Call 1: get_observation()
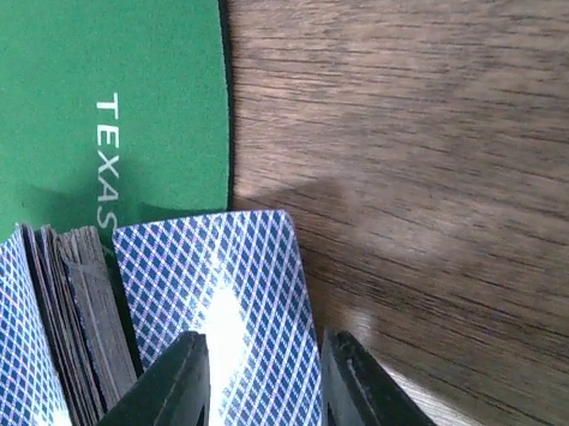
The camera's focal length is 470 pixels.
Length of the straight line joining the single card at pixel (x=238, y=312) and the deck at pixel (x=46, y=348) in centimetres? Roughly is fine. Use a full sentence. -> Measured point to point, the single card at pixel (x=238, y=312) and the deck at pixel (x=46, y=348) are 5 cm apart.
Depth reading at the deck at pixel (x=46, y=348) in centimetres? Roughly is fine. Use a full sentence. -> The deck at pixel (x=46, y=348) appears at a camera distance of 12 cm.
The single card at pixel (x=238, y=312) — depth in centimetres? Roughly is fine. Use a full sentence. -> The range from the camera to the single card at pixel (x=238, y=312) is 11 cm.
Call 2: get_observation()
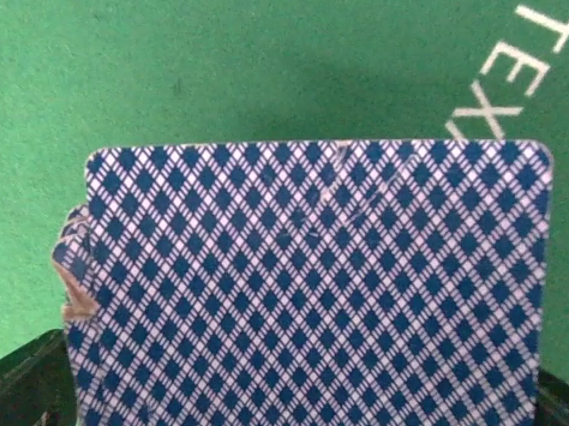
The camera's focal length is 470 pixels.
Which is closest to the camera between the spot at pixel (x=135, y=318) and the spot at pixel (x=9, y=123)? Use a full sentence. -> Weighing the spot at pixel (x=135, y=318) against the spot at pixel (x=9, y=123) for camera distance, the nearer is the spot at pixel (x=135, y=318).
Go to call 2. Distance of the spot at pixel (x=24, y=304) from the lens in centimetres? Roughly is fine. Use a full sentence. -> The distance from the camera to the spot at pixel (x=24, y=304) is 11 cm.
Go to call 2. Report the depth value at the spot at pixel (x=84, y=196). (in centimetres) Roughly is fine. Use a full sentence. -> Relative to the camera, the spot at pixel (x=84, y=196) sits at a depth of 10 cm.
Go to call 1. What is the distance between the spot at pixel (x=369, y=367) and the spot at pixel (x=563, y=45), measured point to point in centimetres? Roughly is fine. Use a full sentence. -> The vector from the spot at pixel (x=369, y=367) to the spot at pixel (x=563, y=45) has a length of 6 cm.
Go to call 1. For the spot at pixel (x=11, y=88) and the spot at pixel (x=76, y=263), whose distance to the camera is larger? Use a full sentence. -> Of the pair the spot at pixel (x=11, y=88) and the spot at pixel (x=76, y=263), the one farther out is the spot at pixel (x=11, y=88).
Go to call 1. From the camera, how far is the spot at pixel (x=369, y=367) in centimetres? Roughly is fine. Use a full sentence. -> The range from the camera to the spot at pixel (x=369, y=367) is 7 cm.
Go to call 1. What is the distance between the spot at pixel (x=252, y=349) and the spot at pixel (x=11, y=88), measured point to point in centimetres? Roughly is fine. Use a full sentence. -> The distance separating the spot at pixel (x=252, y=349) and the spot at pixel (x=11, y=88) is roughly 13 cm.
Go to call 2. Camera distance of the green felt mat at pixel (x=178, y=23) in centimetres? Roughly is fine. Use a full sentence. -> The image puts the green felt mat at pixel (x=178, y=23) at a depth of 9 cm.
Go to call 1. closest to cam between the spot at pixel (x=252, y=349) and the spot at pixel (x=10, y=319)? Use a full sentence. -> Between the spot at pixel (x=252, y=349) and the spot at pixel (x=10, y=319), the one more in the foreground is the spot at pixel (x=252, y=349).
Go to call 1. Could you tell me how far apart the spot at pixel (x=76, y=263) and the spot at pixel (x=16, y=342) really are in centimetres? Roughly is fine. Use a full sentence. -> The distance of the spot at pixel (x=76, y=263) from the spot at pixel (x=16, y=342) is about 4 cm.
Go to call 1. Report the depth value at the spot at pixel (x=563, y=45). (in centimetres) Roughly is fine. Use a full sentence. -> The distance between the lens and the spot at pixel (x=563, y=45) is 7 cm.
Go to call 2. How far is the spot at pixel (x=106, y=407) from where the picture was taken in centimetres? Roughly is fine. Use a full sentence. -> The spot at pixel (x=106, y=407) lies at roughly 7 cm from the camera.
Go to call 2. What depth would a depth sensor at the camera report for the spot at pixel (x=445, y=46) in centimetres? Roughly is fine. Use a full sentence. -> From the lens, the spot at pixel (x=445, y=46) is about 8 cm away.
